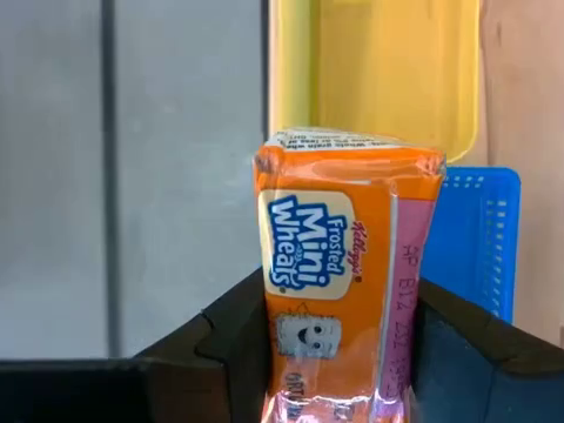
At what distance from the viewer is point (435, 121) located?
284 mm

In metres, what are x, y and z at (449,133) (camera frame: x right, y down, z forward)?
(0.126, -0.059, 0.281)

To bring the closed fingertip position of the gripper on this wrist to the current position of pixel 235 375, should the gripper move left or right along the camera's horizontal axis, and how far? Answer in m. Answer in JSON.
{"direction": "left", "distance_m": 0.023}

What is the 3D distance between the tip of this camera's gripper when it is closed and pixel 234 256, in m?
1.20

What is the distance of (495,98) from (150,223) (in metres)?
1.33

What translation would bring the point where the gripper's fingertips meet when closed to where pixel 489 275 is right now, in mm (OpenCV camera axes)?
(125, 23, 140)

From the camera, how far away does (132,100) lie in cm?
143.6

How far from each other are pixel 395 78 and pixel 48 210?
1.73 metres

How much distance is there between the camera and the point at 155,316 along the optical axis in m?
1.44

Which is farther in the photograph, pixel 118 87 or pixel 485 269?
pixel 118 87

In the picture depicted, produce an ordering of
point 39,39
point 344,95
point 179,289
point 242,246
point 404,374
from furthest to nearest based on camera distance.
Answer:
point 39,39 > point 179,289 > point 242,246 > point 344,95 > point 404,374

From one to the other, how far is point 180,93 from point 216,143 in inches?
9.27

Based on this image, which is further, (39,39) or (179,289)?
(39,39)

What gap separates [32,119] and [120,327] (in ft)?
3.15

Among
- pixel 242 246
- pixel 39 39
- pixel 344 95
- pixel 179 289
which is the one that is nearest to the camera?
pixel 344 95

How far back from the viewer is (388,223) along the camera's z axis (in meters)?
0.07

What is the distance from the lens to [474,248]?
0.28m

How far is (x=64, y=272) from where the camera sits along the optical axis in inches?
63.92

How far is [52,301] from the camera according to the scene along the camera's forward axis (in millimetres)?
1661

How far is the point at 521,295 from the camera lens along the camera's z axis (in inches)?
10.46

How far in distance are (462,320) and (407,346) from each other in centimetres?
1.7

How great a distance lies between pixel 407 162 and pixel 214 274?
51.01 inches

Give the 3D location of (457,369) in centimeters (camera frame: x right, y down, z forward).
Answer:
(3.2, 2.9, 6.7)

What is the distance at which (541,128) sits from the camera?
25.7 centimetres

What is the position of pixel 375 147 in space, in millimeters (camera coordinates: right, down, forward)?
(19, -13, 77)

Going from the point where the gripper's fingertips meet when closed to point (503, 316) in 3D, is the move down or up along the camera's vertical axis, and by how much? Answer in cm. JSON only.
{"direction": "down", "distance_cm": 4.3}

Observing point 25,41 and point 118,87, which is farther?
point 25,41
